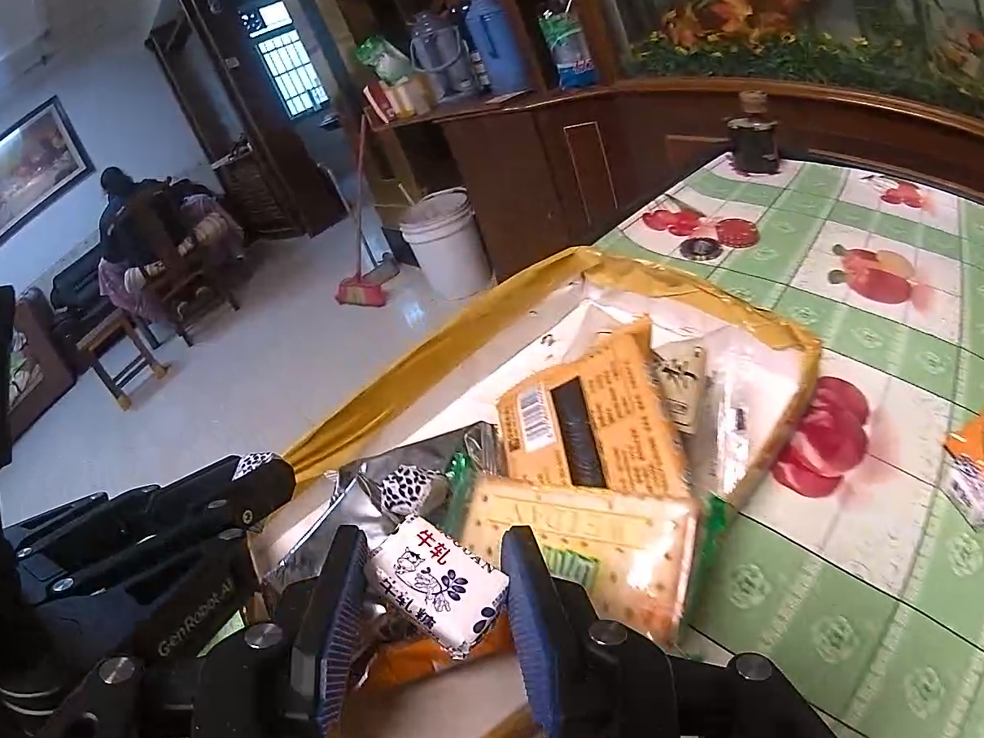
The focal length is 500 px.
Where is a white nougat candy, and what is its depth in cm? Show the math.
Position in the image: (439, 583)
Opposite edges: (406, 618), (467, 549)
Size in the image = sqrt((467 - 406)^2 + (618 - 549)^2) = 92 px
Physical size: about 2.2 cm
Depth = focal length * physical size / size in the image = 500 * 2.2 / 92 = 12.0 cm
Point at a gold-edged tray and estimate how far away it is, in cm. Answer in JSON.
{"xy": [443, 331], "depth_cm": 30.1}
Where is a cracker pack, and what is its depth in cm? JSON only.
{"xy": [589, 543], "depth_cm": 14.9}
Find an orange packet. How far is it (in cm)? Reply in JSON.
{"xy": [589, 421], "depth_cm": 18.8}
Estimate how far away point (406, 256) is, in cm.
246.4
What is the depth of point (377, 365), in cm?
191.3
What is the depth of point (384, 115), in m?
1.753
